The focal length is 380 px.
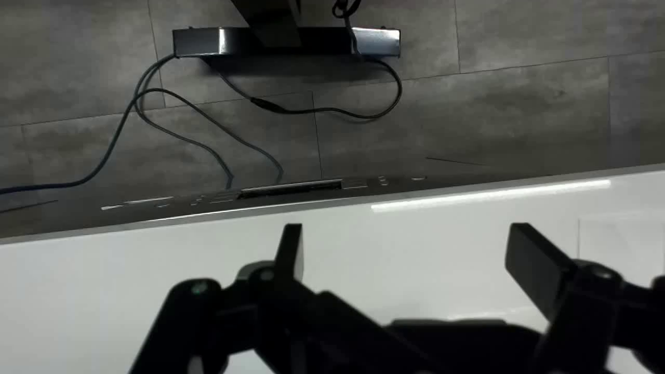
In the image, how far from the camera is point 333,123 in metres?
1.266

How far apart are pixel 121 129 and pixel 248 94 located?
0.436m

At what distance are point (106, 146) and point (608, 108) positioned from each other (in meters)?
1.665

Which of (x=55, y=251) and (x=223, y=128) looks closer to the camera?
(x=55, y=251)

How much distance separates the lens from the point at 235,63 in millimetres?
1240

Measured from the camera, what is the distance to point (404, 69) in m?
1.247

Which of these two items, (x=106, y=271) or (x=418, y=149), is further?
(x=418, y=149)

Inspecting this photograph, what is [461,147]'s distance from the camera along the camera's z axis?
1.276 metres

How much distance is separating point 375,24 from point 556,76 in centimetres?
61.6

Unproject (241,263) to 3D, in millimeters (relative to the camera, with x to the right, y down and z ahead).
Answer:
(-88, 70, 359)

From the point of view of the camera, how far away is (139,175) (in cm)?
128.7

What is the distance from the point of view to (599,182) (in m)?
0.342

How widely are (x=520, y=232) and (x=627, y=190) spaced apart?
271 millimetres

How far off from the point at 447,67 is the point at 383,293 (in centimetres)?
106.4

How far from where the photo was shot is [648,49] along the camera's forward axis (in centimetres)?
124.3

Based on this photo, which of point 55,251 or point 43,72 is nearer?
point 55,251

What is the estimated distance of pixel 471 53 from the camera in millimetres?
1241

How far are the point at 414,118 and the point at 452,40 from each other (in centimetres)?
27.4

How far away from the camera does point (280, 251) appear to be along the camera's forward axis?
129 millimetres

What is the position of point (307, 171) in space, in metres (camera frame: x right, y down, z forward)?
(-0.089, -0.058, 1.284)

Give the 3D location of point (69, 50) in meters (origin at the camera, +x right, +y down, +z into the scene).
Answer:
(-0.852, -0.447, 1.228)
